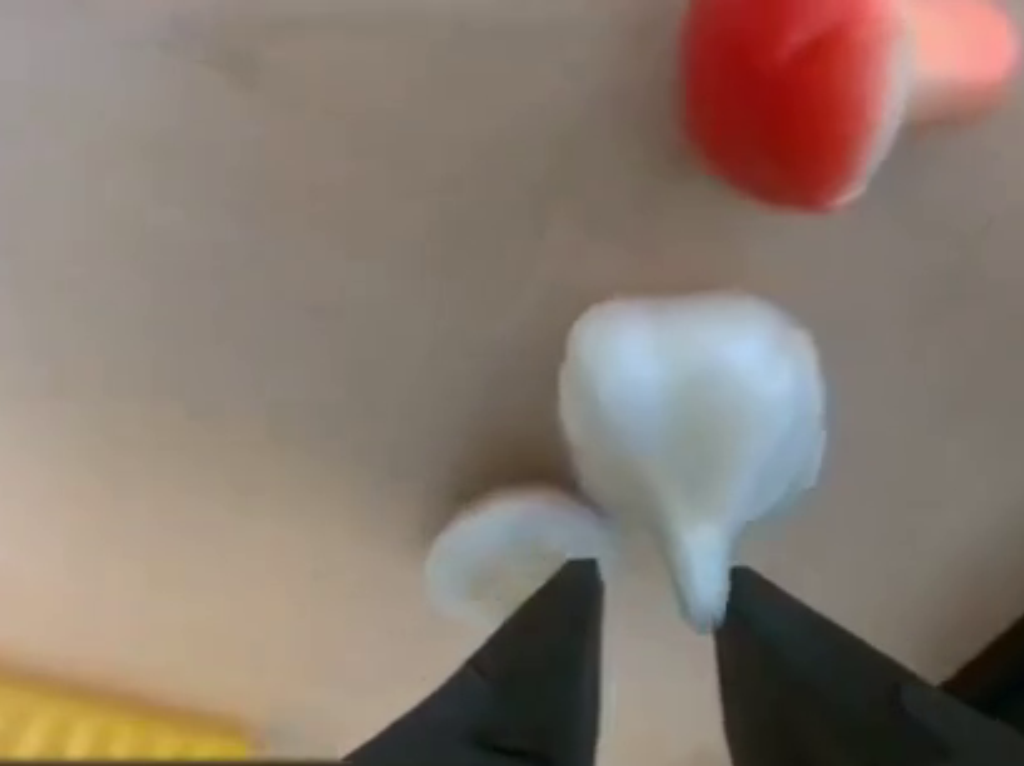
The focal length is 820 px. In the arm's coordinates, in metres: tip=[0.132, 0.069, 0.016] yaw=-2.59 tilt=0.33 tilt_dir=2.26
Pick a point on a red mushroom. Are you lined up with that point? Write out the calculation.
Red mushroom: pixel (812, 73)
Where the gripper would land: (659, 522)
Error right in the picture ≈ 0.009 m
Error up in the picture ≈ 0.064 m
Picture right, in the arm's axes = (cos(yaw), sin(yaw)) = (cos(-2.59), sin(-2.59)) = (-0.852, -0.524)
Picture up, in the arm's axes = (-sin(yaw), cos(yaw)) = (0.524, -0.852)
Move = error right × picture right + error up × picture up = 0.009 × (-0.852, -0.524) + 0.064 × (0.524, -0.852) = (0.026, -0.059) m
New position = tip + move = (0.132, 0.069) + (0.026, -0.059) = (0.158, 0.010) m
Length of the move = √(0.026² + (-0.059)²) = 0.064 m
Lined up (within 0.02 m)? 0.064 ≥ 0.02, so no
